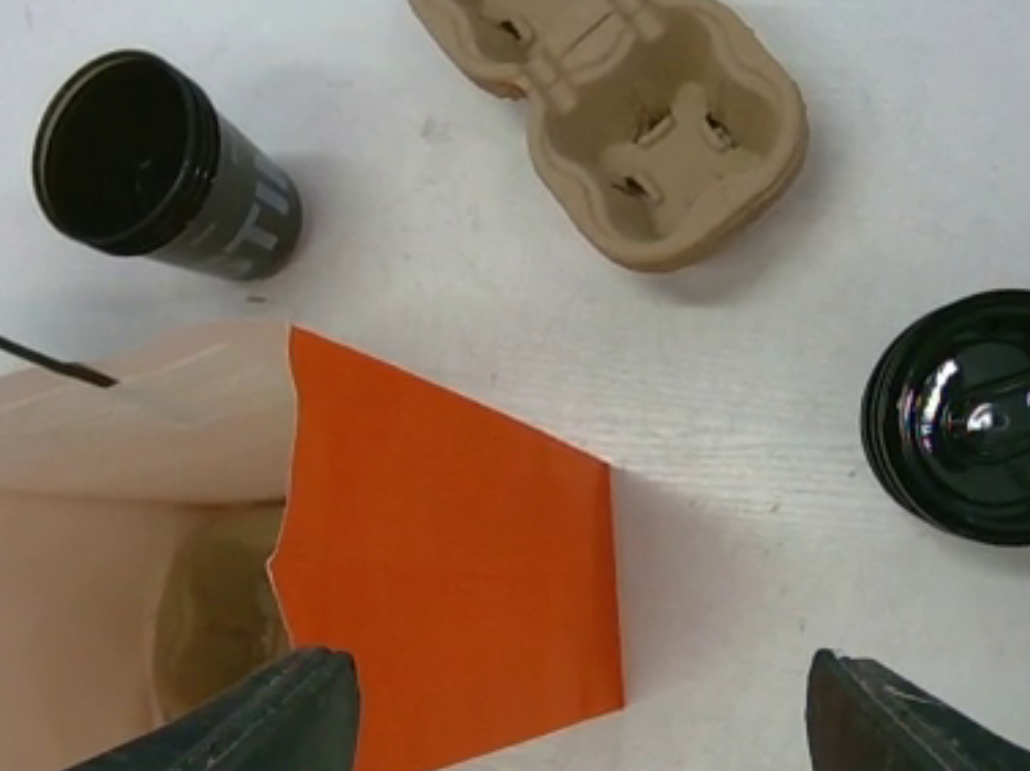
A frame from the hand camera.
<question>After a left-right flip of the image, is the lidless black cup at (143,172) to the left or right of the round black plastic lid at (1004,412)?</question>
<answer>right</answer>
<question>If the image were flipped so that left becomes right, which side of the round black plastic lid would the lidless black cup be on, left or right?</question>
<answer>right</answer>
